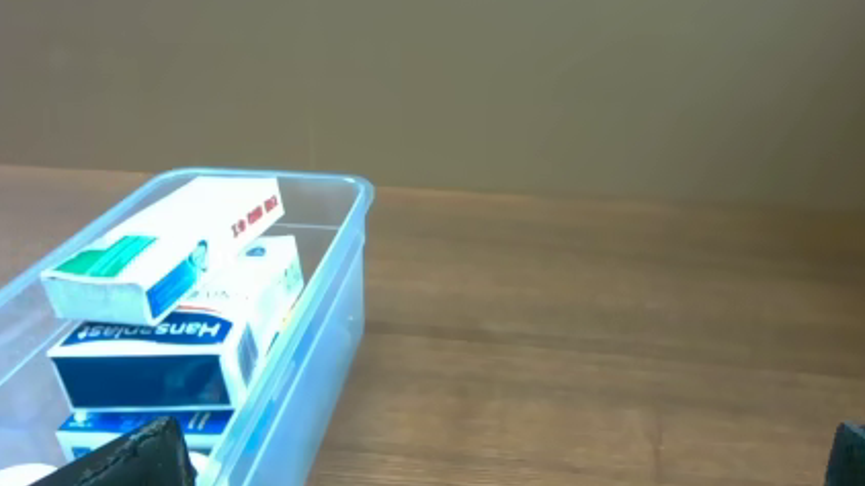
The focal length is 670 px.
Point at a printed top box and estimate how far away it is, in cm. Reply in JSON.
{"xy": [119, 284], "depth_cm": 28.2}
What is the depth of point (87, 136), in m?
0.628
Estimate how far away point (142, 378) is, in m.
0.289
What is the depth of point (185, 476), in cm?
9.3
